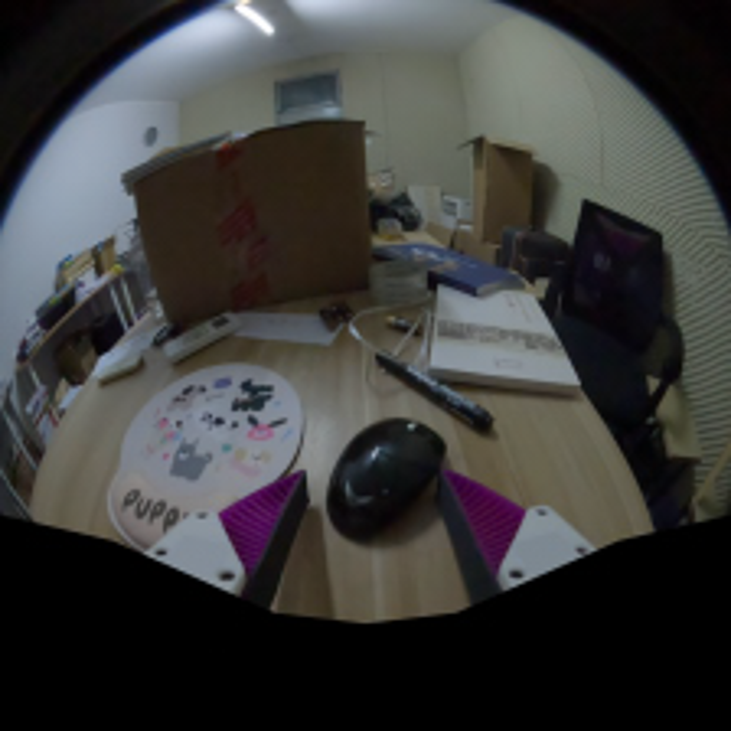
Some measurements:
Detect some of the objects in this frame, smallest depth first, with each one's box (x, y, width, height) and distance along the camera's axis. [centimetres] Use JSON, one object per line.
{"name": "black computer mouse", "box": [326, 418, 121, 120], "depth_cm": 17.7}
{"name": "round cartoon mouse pad", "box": [108, 362, 195, 186], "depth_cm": 24.3}
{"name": "black marker pen", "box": [375, 352, 118, 79], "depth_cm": 26.4}
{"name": "white remote control", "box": [163, 313, 78, 49], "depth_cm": 38.6}
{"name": "large cardboard box", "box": [134, 121, 238, 205], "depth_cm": 39.8}
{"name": "white paper sheet", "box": [235, 313, 108, 33], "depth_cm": 41.6}
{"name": "clear plastic container", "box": [369, 261, 59, 42], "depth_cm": 42.1}
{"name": "blue book", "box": [372, 241, 153, 56], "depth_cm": 47.1}
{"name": "large cardboard box", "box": [460, 137, 72, 108], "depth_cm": 143.2}
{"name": "white box", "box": [441, 196, 32, 32], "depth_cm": 272.1}

